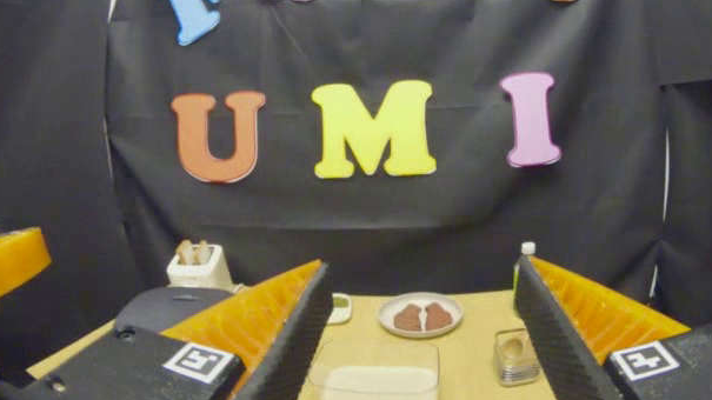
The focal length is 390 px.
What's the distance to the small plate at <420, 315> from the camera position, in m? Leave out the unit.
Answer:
0.896
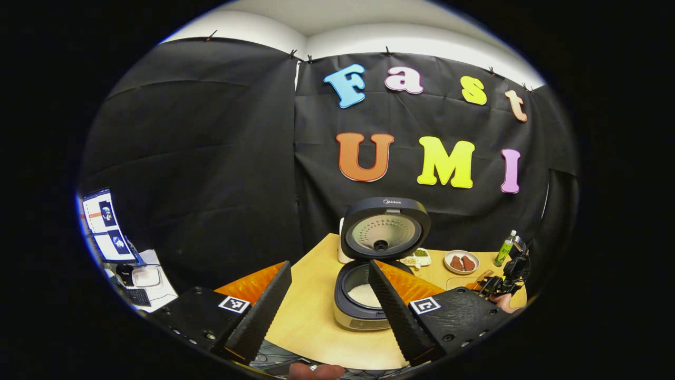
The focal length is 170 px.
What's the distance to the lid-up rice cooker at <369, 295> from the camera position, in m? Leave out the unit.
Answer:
0.401
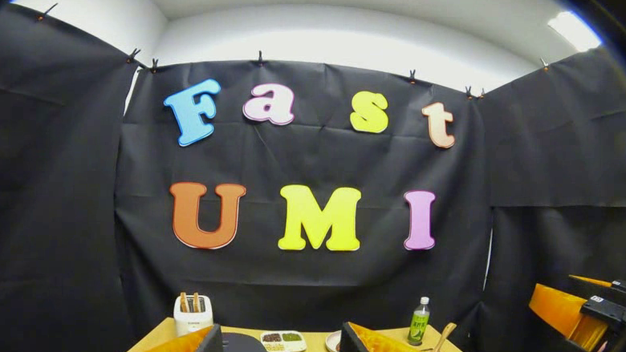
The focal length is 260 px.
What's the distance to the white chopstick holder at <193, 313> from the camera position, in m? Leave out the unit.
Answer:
0.580
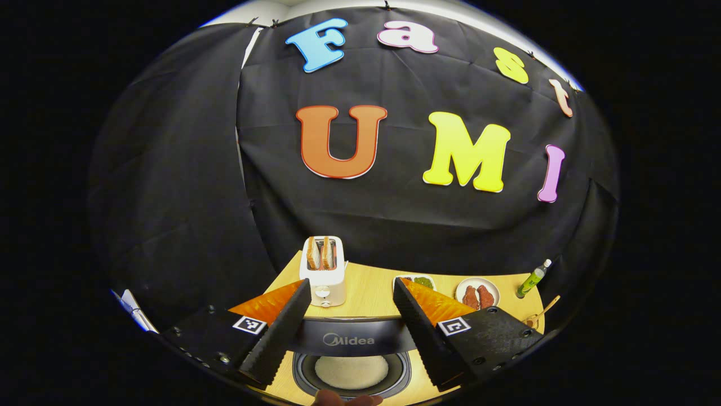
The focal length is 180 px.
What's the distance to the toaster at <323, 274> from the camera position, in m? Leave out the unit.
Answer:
0.412
